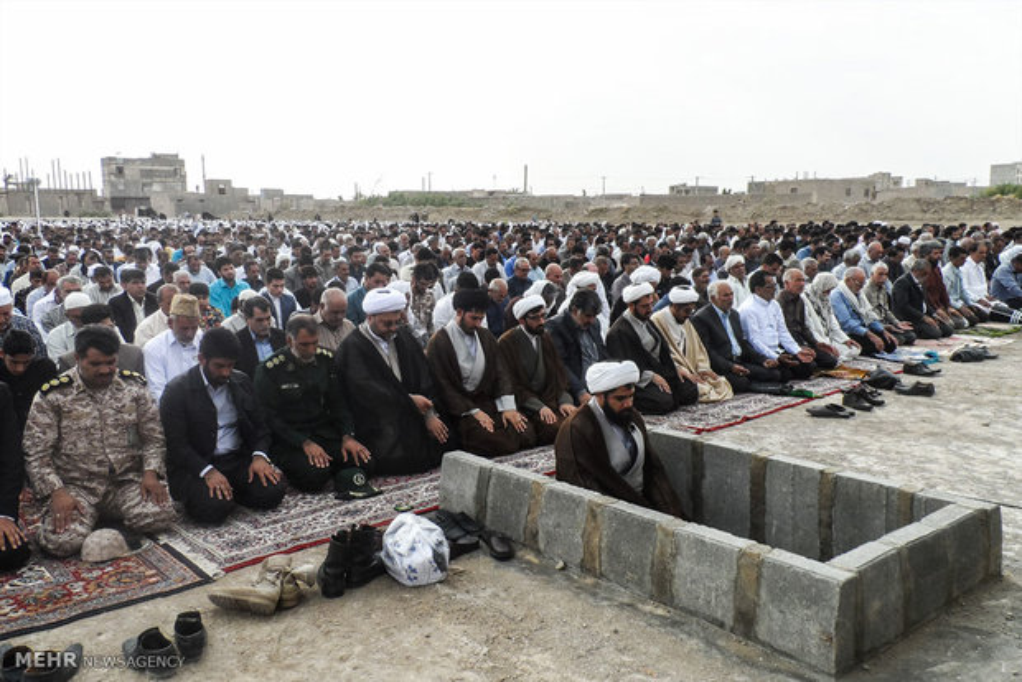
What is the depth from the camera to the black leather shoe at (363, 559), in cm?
392.6
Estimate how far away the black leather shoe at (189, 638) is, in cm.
326.4
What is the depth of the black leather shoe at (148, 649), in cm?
316.8
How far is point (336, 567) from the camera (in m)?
3.830
